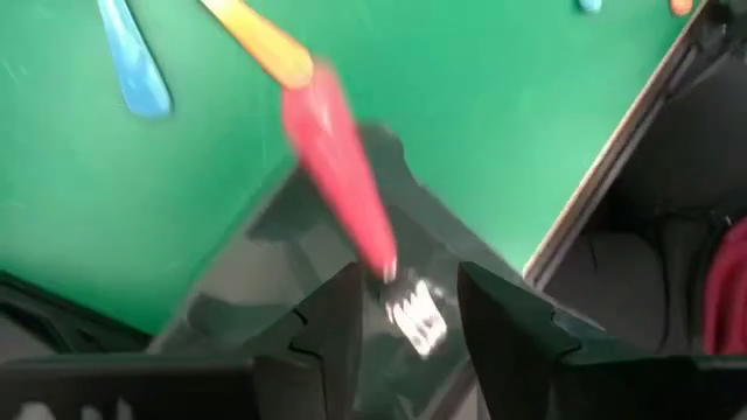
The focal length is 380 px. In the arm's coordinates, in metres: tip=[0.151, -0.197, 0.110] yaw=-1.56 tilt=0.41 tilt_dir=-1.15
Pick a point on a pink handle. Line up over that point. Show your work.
Pink handle: pixel (318, 120)
Spot straight below the gripper: (321, 212)
Error right in the image ≈ -0.002 m
Error up in the image ≈ 0.050 m
Image right, in the arm's axes = (cos(yaw), sin(yaw)) = (cos(-1.56), sin(-1.56)) = (0.011, -1.000)
Image up, in the arm's axes = (-sin(yaw), cos(yaw)) = (1.000, 0.011)
Move = error right * image right + error up * image up = -0.002 * (0.011, -1.000) + 0.050 * (1.000, 0.011) = (0.050, 0.003) m
Goal = tip + move = (0.151, -0.197) + (0.050, 0.003) = (0.201, -0.194) m
Distance to move = sqrt(0.050^2 + 0.003^2) = 0.050 m
Lined up before moving (within 0.02 m)? 0.050 >= 0.02, so no
